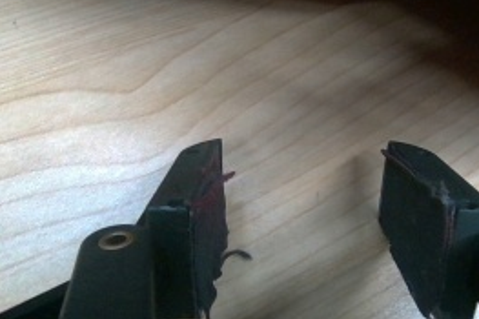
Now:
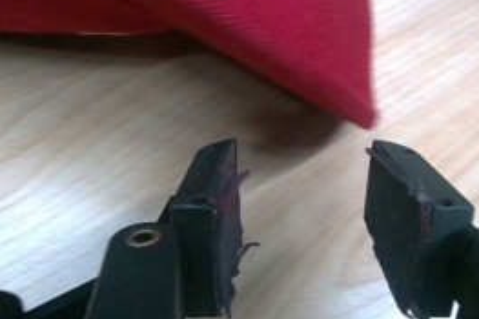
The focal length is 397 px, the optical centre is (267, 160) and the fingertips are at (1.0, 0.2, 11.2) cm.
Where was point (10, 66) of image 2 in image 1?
[153, 2]
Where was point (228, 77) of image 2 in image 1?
[417, 34]
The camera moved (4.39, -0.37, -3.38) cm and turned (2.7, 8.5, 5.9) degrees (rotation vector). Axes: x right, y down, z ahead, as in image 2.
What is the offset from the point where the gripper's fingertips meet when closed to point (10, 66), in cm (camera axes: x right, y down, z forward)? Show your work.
Same point in image 1: (153, 2)
Lens distortion: small
Without the rotation = (153, 2) rotated by (-2.7, -8.5, -5.9) degrees = (73, 31)
Disparity in x = 73 - 10 = 63 px
Pixels from centre = 73 - 267 = -194 px
Depth = (focal length * move right - pixels from centre * move ahead) / disparity = (397 * 4.39 - (-194) * (-3.38)) / 63 = (1742.83 - 655.72) / 63 = 1087.11 / 63 = 17.3 cm
Right of the camera = (x - centre x) * depth / focal length = (10 - 267) * 17.3 / 397 = -11.2 cm
Down from the camera = (y - centre y) * depth / focal length = (66 - 160) * 17.3 / 397 = -4.1 cm
From the fingertips = (right, down, depth) - fingertips = (-11.2, -4.1, 17.3) - (1.0, 0.2, 11.2) = (-12.2, -4.3, 6.1) cm
If I closed now, would that point be between the fingertips? no
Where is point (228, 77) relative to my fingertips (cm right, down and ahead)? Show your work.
Same point in image 1: (417, 34)
Lens distortion: small
Without the rotation = (417, 34) rotated by (-2.7, -8.5, -5.9) degrees = (339, 48)
Disparity in x = 339 - 228 = 111 px
Pixels from centre = 339 - 267 = 72 px
Depth = (focal length * move right - pixels from centre * move ahead) / disparity = (397 * 4.39 - 72 * (-3.38)) / 111 = (1742.83 - (-243.36)) / 111 = 1986.19 / 111 = 17.9 cm
Right of the camera = (x - centre x) * depth / focal length = (228 - 267) * 17.9 / 397 = -1.8 cm
Down from the camera = (y - centre y) * depth / focal length = (77 - 160) * 17.9 / 397 = -3.7 cm
From the fingertips = (right, down, depth) - fingertips = (-1.8, -3.7, 17.9) - (1.0, 0.2, 11.2) = (-2.8, -3.9, 6.7) cm
If I closed now, would that point be between the fingertips? no
